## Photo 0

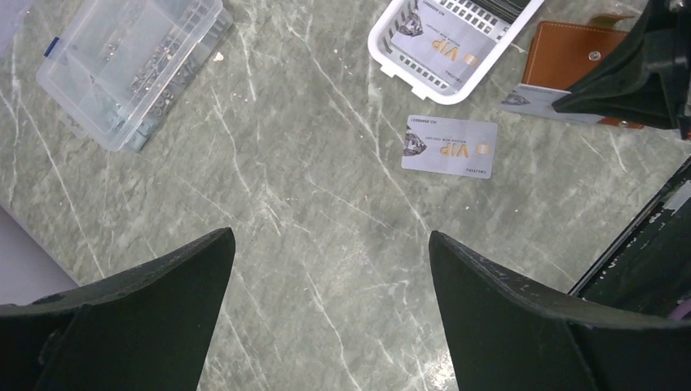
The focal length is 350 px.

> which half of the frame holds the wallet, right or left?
Right
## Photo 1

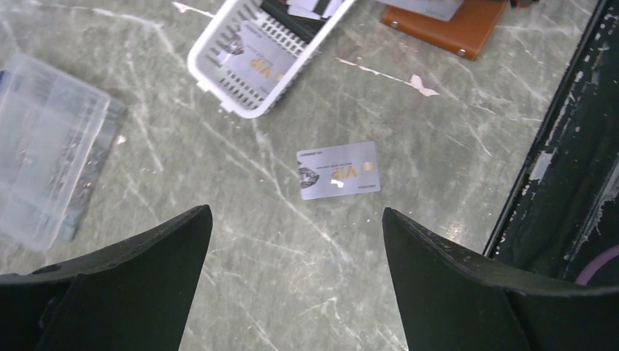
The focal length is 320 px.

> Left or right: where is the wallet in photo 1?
Right
